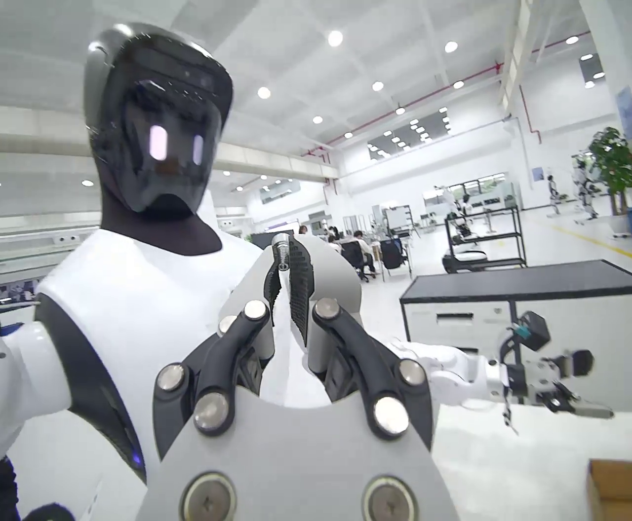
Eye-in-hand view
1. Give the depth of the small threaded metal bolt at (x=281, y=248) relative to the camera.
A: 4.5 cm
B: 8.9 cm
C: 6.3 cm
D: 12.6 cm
D: 12.6 cm
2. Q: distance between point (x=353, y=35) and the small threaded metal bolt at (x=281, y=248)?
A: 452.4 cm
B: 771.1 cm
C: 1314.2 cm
A: 452.4 cm
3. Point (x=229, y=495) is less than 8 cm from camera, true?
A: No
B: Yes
B: Yes
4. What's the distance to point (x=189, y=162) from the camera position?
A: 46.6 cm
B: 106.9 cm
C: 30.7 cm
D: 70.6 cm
C: 30.7 cm
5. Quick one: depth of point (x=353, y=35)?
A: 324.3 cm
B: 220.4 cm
A: 324.3 cm
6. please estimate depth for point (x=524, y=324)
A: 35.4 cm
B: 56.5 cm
A: 35.4 cm
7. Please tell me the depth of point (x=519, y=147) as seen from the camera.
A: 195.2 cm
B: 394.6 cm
B: 394.6 cm
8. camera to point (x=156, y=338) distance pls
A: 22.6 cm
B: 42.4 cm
A: 22.6 cm
